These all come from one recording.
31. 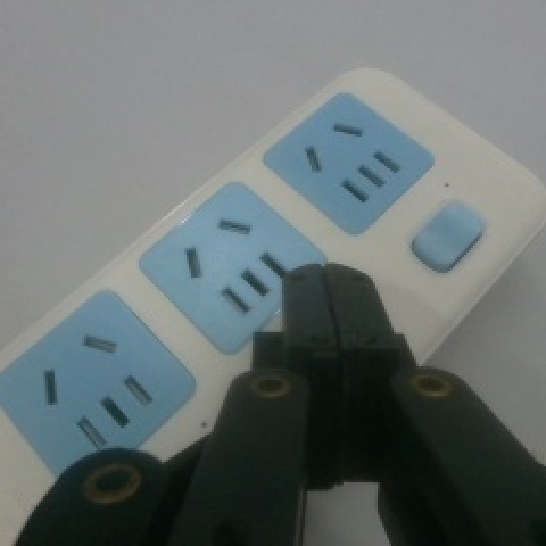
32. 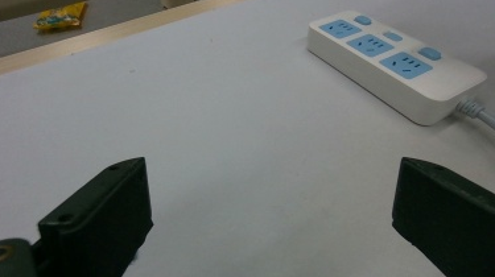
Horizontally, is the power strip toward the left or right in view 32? right
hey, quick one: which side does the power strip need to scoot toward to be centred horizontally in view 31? right
